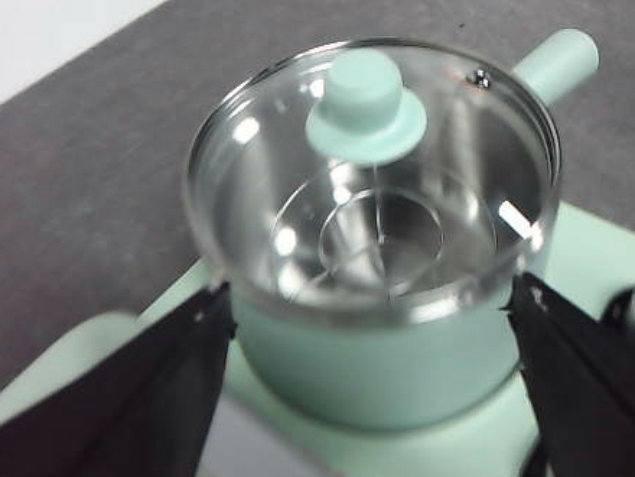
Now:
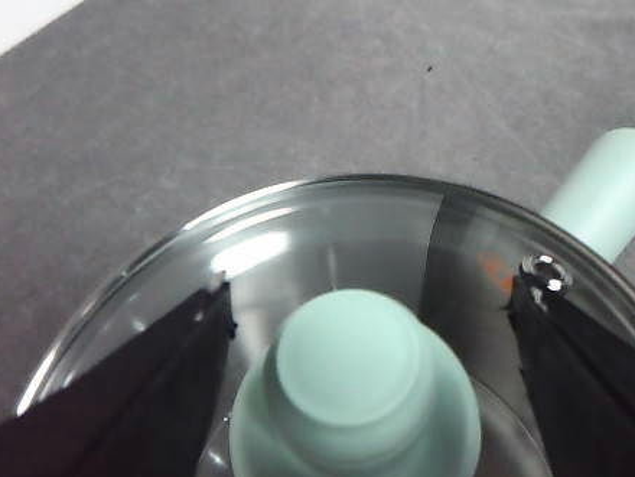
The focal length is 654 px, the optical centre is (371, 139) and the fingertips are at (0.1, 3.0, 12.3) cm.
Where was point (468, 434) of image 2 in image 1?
[418, 123]
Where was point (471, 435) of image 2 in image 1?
[419, 124]
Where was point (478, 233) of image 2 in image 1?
[446, 63]
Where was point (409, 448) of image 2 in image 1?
[384, 109]
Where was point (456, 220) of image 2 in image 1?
[435, 57]
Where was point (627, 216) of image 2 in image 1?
[558, 81]
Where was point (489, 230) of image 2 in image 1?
[452, 62]
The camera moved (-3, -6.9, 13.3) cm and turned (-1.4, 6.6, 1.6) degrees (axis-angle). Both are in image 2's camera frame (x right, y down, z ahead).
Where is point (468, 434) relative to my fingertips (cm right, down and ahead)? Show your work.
Match in image 1: (418, 123)
Lens distortion: small
Corrected for the turn = (418, 123) rotated by (1.4, -6.6, -1.6) degrees = (342, 107)
Shift in y = 107 - 434 = -327 px
Pixels from centre = 107 - 139 = -32 px
Depth = (focal length * move down - pixels from centre * move ahead) / shift = (654 * (-6.9) - (-32) * 13.3) / (-327) = (-4512.6 - (-425.6)) / (-327) = -4087 / (-327) = 12.5 cm
Right of the camera = (x - centre x) * depth / focal length = (468 - 371) * 12.5 / 654 = 1.9 cm
Down from the camera = (y - centre y) * depth / focal length = (434 - 139) * 12.5 / 654 = 5.6 cm
From the fingertips = (right, down, depth) - fingertips = (1.9, 5.6, 12.5) - (0.1, 3.0, 12.3) = (1.8, 2.6, 0.2) cm
Between the fingers? no
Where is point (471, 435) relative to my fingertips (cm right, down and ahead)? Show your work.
Match in image 1: (419, 124)
Lens distortion: small
Corrected for the turn = (419, 124) rotated by (1.4, -6.6, -1.6) degrees = (343, 108)
Shift in y = 108 - 435 = -327 px
Pixels from centre = 108 - 139 = -31 px
Depth = (focal length * move down - pixels from centre * move ahead) / shift = (654 * (-6.9) - (-31) * 13.3) / (-327) = (-4512.6 - (-412.3)) / (-327) = -4100.3 / (-327) = 12.5 cm
Right of the camera = (x - centre x) * depth / focal length = (471 - 371) * 12.5 / 654 = 1.9 cm
Down from the camera = (y - centre y) * depth / focal length = (435 - 139) * 12.5 / 654 = 5.7 cm
From the fingertips = (right, down, depth) - fingertips = (1.9, 5.7, 12.5) - (0.1, 3.0, 12.3) = (1.8, 2.7, 0.2) cm
Between the fingers? no
